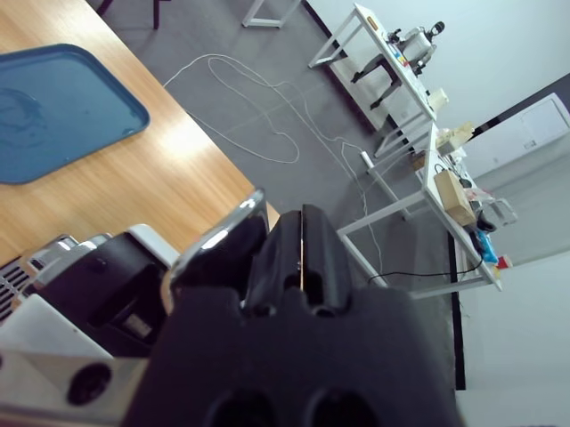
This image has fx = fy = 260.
Find the depth of pixel 492,96. (in cm) Digits only. Answer: 335
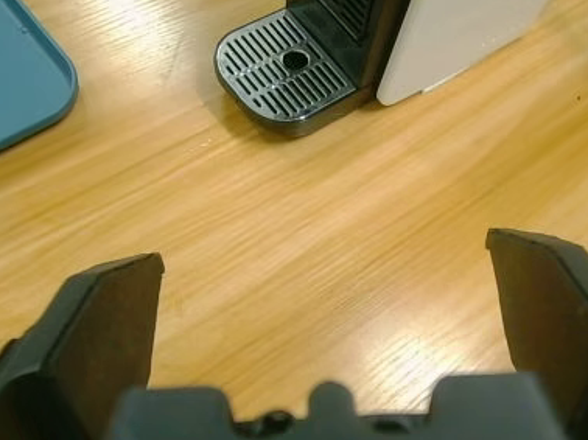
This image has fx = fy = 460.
Find the depth of pixel 469,122. (in cm) Digits only. Answer: 37
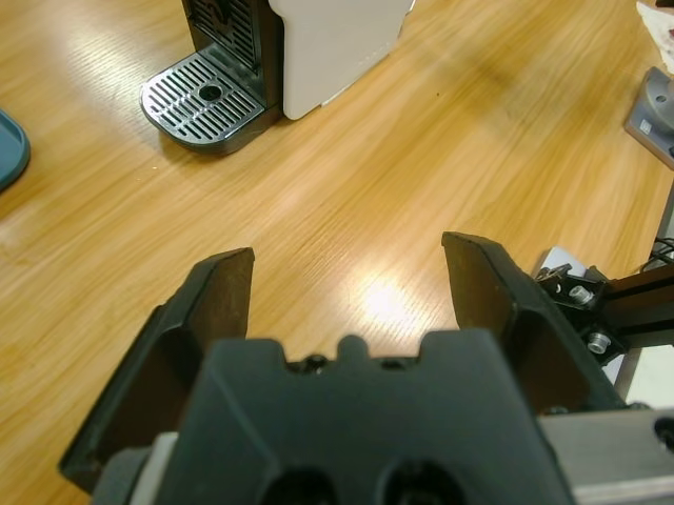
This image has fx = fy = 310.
Find the depth of pixel 365,293. (in cm) Digits only. Answer: 27
